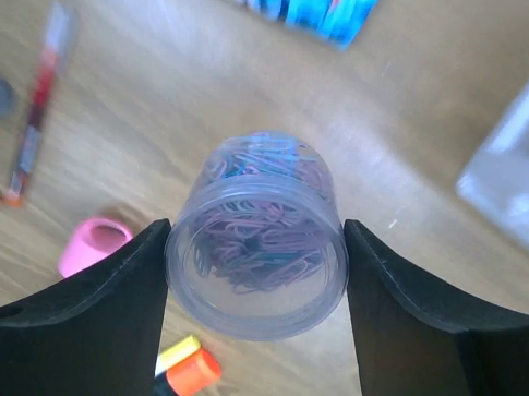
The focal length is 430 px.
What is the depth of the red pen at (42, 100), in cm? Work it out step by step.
Physical span ≈ 14.3 cm
Opposite edges: (17, 206), (66, 6)
Span in the image = sqrt((66 - 17)^2 + (206 - 6)^2) = 206 px
Distance = focal length * physical span / span in the image = 430 * 14.3 / 206 = 29.8 cm
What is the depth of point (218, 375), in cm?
32.7
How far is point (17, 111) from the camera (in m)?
0.295
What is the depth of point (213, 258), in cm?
14.2
